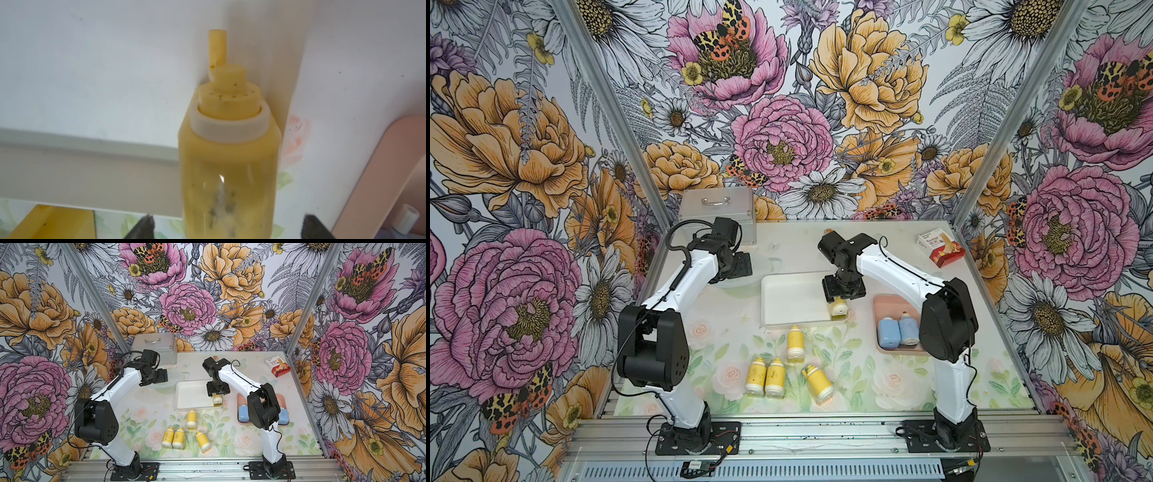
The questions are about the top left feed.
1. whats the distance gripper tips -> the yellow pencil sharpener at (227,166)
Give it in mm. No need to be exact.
29
